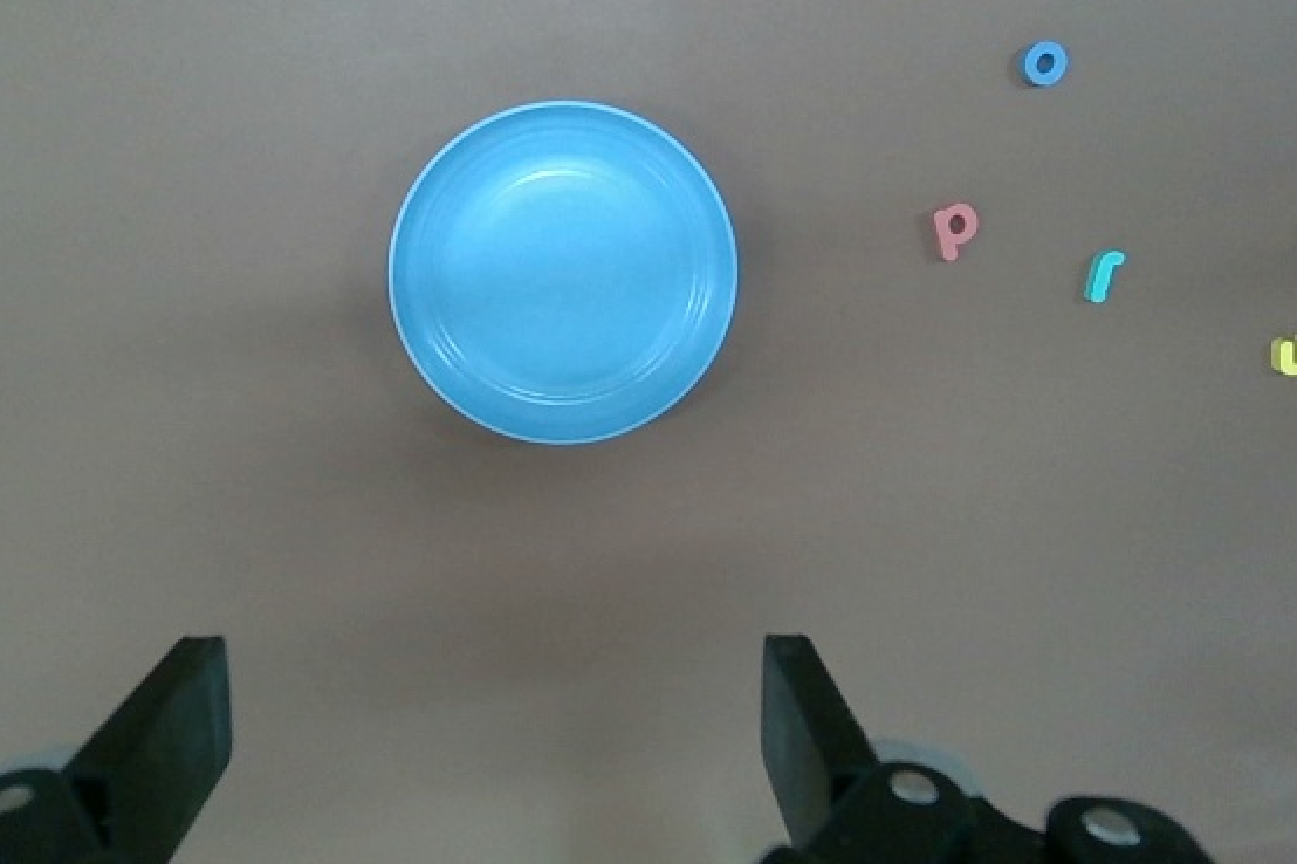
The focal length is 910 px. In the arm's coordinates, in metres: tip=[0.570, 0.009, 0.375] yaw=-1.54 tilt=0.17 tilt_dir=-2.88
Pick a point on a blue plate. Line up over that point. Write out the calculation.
Blue plate: pixel (560, 272)
Where the gripper would land: (511, 258)
Error right in the picture ~ 0.029 m
Error up in the picture ~ -0.009 m
Picture right, in the arm's axes = (cos(yaw), sin(yaw)) = (cos(-1.54), sin(-1.54)) = (0.031, -1.000)
Picture up, in the arm's axes = (-sin(yaw), cos(yaw)) = (1.000, 0.031)
Move = error right * picture right + error up * picture up = 0.029 * (0.031, -1.000) + (-0.009) * (1.000, 0.031) = (-0.008, -0.029) m
Target = tip + move = (0.570, 0.009) + (-0.008, -0.029) = (0.562, -0.020) m
Distance to move = sqrt((-0.008)**2 + (-0.029)**2) = 0.030 m
Lined up already (within 0.02 m)? 0.030 >= 0.02, so no
